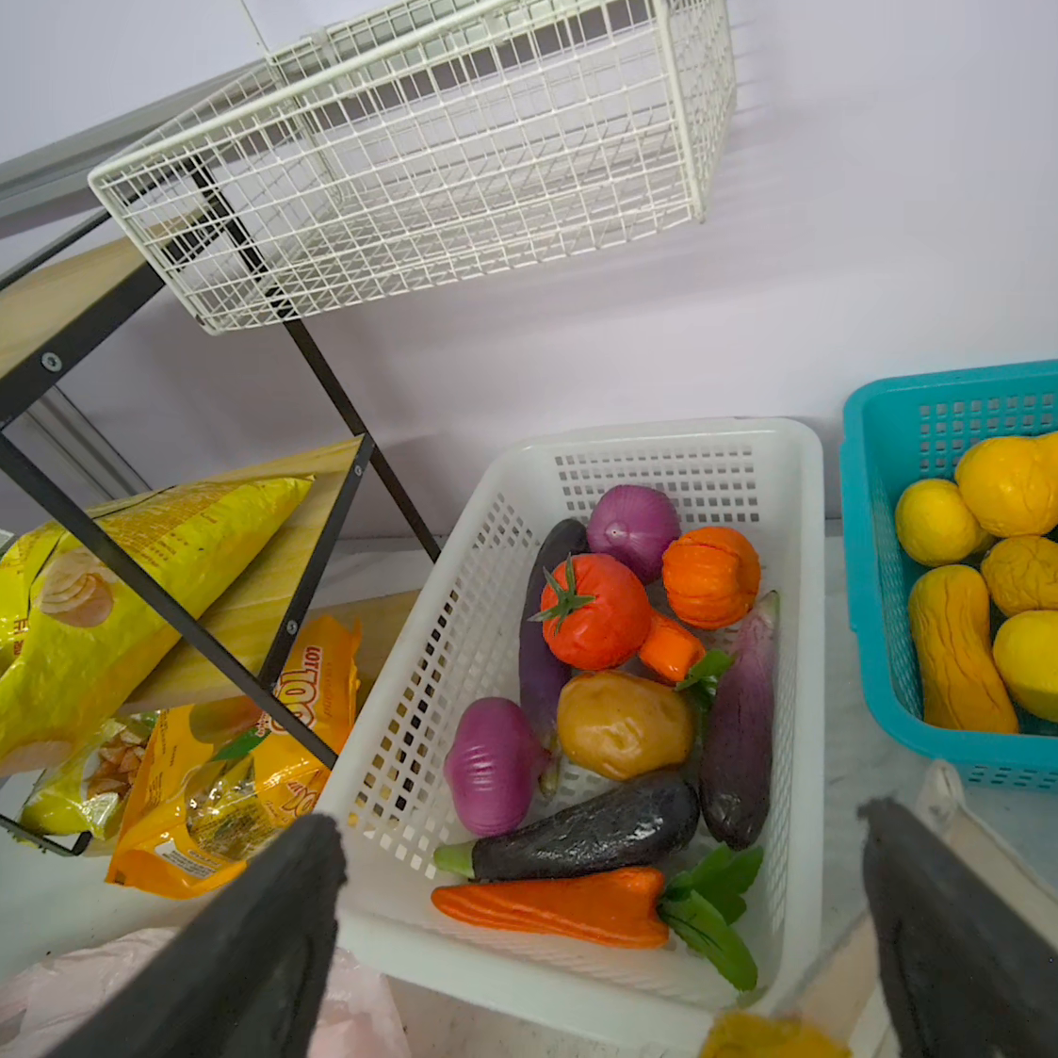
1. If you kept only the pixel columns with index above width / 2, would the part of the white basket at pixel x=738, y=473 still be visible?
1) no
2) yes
2) yes
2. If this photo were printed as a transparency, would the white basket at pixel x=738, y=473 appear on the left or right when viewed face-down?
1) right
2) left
2) left
